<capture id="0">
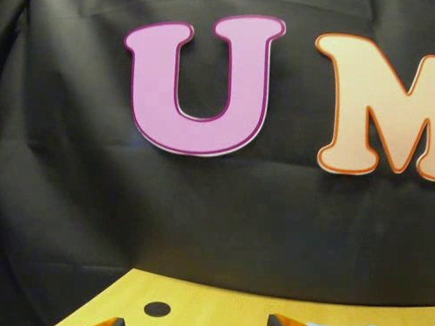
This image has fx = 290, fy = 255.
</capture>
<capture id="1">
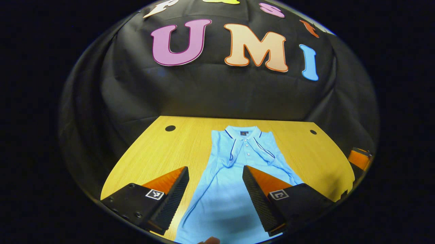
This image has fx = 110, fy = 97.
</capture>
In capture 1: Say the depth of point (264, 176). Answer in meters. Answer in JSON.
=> {"result_m": 0.104}
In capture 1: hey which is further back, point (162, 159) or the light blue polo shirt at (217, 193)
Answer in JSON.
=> {"result": "point (162, 159)"}
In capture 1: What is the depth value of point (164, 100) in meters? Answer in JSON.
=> {"result_m": 0.538}
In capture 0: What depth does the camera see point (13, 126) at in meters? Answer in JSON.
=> {"result_m": 0.573}
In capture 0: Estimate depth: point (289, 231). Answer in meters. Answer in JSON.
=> {"result_m": 0.492}
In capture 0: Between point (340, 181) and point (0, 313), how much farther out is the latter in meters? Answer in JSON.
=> {"result_m": 0.078}
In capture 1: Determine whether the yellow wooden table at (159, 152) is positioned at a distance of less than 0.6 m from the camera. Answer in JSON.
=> {"result": true}
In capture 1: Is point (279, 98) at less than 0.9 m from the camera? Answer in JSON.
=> {"result": true}
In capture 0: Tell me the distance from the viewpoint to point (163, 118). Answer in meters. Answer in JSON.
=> {"result_m": 0.507}
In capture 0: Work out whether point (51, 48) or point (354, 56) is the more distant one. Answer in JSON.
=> {"result": "point (51, 48)"}
